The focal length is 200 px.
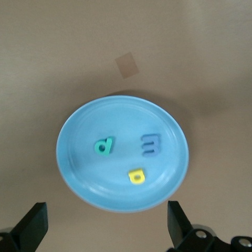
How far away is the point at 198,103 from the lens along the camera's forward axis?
296mm

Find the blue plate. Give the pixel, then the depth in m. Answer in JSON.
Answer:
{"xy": [122, 152], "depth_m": 0.324}

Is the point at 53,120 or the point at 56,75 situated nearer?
the point at 56,75

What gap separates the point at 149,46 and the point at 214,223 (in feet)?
1.085

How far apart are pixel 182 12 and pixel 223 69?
0.093m

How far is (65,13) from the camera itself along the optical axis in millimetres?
261

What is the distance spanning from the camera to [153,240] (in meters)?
0.395

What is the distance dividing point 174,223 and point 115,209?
0.232 metres

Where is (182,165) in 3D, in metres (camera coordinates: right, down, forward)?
(0.086, 0.060, 0.311)

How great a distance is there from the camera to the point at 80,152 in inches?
12.75

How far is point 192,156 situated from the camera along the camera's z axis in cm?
32.7

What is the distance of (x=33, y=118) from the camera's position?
0.315 meters

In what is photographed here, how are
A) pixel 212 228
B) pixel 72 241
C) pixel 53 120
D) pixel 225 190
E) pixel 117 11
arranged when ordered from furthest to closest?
pixel 72 241, pixel 212 228, pixel 225 190, pixel 53 120, pixel 117 11

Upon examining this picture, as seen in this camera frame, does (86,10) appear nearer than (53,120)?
Yes

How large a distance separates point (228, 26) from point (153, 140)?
0.178 meters

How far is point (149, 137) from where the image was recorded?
30.7 centimetres

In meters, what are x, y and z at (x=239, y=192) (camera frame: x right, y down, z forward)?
(0.193, 0.113, 0.347)

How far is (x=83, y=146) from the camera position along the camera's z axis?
12.62 inches
